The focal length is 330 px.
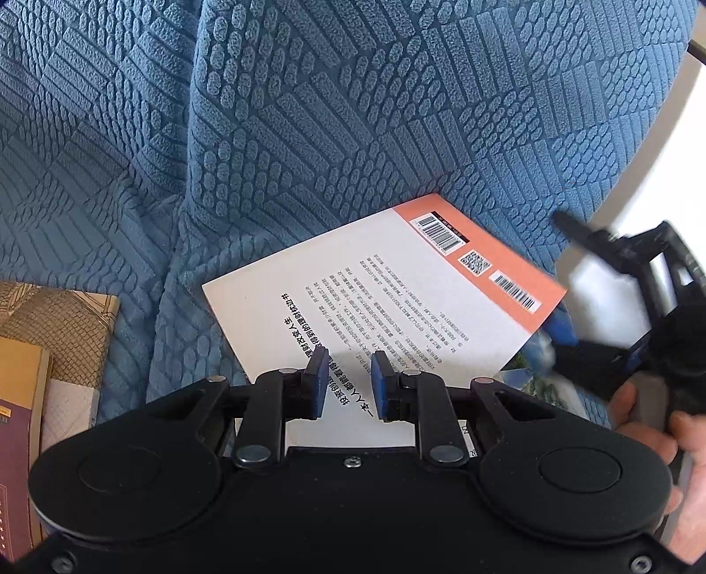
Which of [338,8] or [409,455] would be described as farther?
[338,8]

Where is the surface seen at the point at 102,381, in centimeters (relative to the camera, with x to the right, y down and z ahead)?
(-14.5, 6.1, 14.2)

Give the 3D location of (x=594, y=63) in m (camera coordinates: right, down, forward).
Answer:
(0.162, -0.142, 0.139)

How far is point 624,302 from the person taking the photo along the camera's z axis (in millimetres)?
304

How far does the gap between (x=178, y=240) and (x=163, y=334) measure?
0.077m

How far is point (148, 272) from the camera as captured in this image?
0.635 ft

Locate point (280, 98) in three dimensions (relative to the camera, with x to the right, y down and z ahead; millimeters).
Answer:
(-44, -107, 176)

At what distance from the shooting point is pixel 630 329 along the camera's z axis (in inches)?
11.48

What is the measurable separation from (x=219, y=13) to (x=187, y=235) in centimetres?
15.6

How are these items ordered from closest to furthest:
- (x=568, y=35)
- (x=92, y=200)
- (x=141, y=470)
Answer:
(x=141, y=470) < (x=568, y=35) < (x=92, y=200)

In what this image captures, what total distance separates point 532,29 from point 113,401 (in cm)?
32.7

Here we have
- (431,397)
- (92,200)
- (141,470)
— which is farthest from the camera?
(92,200)

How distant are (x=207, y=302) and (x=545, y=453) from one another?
0.198 metres

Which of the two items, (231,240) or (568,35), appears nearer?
(568,35)

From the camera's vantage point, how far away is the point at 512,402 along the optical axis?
0.080 m

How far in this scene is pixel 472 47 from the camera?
15.3 centimetres

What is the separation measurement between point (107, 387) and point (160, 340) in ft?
0.151

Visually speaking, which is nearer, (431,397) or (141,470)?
(141,470)

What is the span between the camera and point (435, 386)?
9.2 centimetres

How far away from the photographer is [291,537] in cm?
3.8

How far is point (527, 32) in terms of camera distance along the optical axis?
5.37 inches

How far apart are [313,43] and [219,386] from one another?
176mm

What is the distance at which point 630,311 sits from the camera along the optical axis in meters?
0.293
